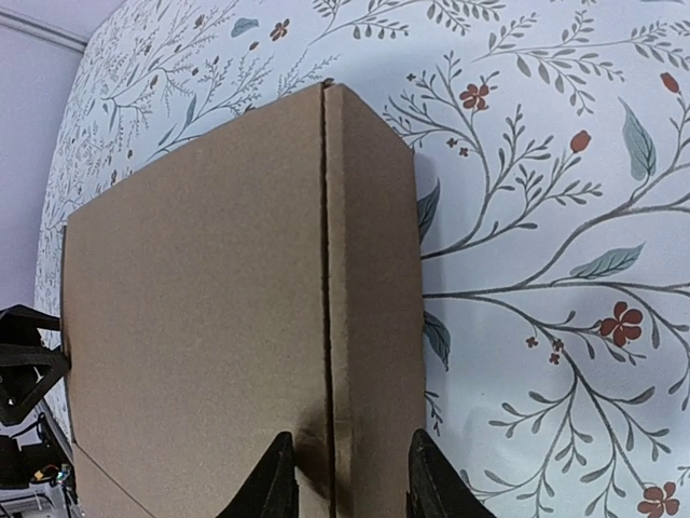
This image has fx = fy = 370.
**What's the range from the camera to point [80, 360] (centimetres)?**
Roughly 19.5 cm from the viewpoint.

**Which object, point [305, 286] or point [220, 71], has more distance to the camera?**
The more distant is point [220, 71].

**Can you tell how far point [92, 435] is from the camera (centimetres)?**
Roughly 18.3 cm from the viewpoint.

**Is point [591, 44] in front of point [210, 73], as seen from the camera?**
yes

**Find the distance between point [295, 71] and the camera. (in centimetres)**
Roughly 19.3 cm from the viewpoint.

**how far is point [210, 73] from point [92, 435] in real life
(in centimetres)**
Looks like 27.0 cm.

**Let me check the distance from point [295, 71] to point [591, 44]. (in centimetres)**
15.5 cm or so.

